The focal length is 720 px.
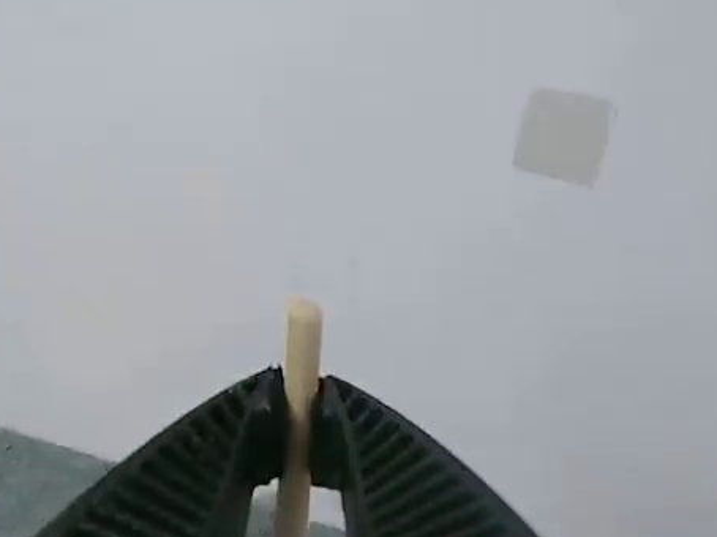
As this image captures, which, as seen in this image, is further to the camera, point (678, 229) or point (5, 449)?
point (5, 449)

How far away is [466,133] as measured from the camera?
1.667ft

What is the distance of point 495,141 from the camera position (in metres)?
0.50

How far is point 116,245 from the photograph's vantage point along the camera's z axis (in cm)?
63.2

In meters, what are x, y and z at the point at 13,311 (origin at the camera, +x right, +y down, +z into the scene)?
(-0.335, 0.042, 0.688)

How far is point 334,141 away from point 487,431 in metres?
0.26

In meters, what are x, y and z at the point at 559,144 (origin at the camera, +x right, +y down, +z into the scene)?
(0.137, -0.084, 0.492)

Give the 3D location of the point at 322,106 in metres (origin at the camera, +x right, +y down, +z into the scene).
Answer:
(-0.027, -0.122, 0.534)

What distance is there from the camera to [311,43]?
1.714 ft

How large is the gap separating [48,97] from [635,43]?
46.9cm

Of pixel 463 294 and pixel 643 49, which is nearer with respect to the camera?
pixel 643 49

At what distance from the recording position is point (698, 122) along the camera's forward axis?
0.46 m

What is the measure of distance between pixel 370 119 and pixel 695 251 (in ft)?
0.78

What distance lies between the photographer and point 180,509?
3.56 inches

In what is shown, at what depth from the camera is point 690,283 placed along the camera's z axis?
19.39 inches

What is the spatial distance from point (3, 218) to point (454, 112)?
43.4 centimetres

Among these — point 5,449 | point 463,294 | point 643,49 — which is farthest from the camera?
point 5,449

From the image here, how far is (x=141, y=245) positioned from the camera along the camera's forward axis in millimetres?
624

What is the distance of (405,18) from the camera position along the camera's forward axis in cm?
49.6

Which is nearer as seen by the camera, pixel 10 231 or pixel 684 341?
pixel 684 341

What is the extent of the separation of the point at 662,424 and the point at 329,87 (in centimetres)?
34.0

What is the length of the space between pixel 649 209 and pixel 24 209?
0.53 m

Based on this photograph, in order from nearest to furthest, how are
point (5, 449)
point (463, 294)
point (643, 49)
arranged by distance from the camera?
point (643, 49) → point (463, 294) → point (5, 449)
